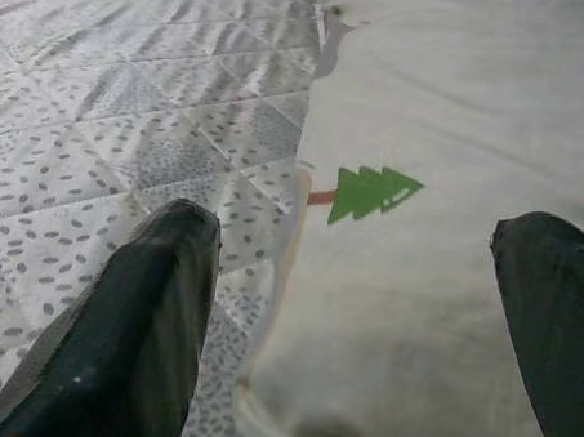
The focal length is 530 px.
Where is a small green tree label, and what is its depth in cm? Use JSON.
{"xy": [364, 191], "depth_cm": 26.6}
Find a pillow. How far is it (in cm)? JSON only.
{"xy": [493, 93], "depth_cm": 28.9}
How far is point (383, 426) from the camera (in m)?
0.223
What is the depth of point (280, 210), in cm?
42.7
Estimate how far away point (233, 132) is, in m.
0.504
